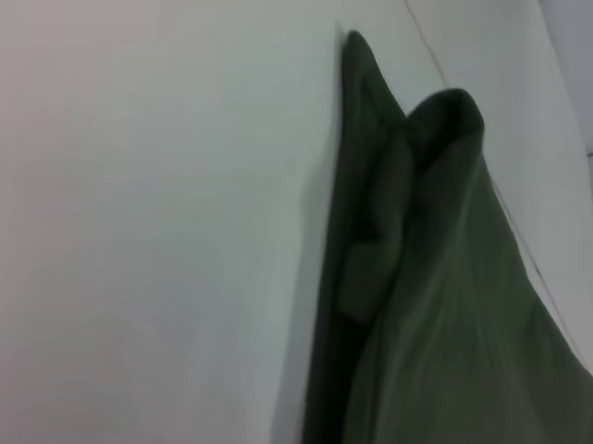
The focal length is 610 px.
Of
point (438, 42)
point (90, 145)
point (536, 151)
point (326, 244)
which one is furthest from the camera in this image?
point (536, 151)

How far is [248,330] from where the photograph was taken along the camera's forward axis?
19.9cm

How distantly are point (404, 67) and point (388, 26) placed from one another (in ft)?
0.089

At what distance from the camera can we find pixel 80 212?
0.149 metres

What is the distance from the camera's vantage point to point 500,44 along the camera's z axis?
2.194ft

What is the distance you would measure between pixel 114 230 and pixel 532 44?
0.841 meters

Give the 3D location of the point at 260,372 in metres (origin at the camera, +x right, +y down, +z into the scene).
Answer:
(-0.012, 0.049, 0.200)

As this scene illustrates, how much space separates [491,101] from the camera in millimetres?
583

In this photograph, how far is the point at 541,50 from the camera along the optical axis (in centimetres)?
94.3

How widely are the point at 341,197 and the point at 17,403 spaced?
0.170 meters

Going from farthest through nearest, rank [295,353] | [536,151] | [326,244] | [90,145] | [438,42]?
[536,151]
[438,42]
[326,244]
[295,353]
[90,145]

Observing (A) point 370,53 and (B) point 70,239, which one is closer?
(B) point 70,239

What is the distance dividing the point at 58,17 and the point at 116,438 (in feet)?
0.344

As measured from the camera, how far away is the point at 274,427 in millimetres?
201

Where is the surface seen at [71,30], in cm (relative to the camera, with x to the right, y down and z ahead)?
(-5.8, -4.9, 15.8)

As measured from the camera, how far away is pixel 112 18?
0.564 feet

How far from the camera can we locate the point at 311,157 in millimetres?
261

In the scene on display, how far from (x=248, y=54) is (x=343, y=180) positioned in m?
0.073

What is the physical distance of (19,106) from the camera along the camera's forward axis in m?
0.140

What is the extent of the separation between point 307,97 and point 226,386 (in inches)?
5.34

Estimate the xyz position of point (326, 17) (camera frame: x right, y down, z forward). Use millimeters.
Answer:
(15, -99, 300)

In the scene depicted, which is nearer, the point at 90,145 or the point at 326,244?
the point at 90,145

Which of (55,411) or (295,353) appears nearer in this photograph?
(55,411)
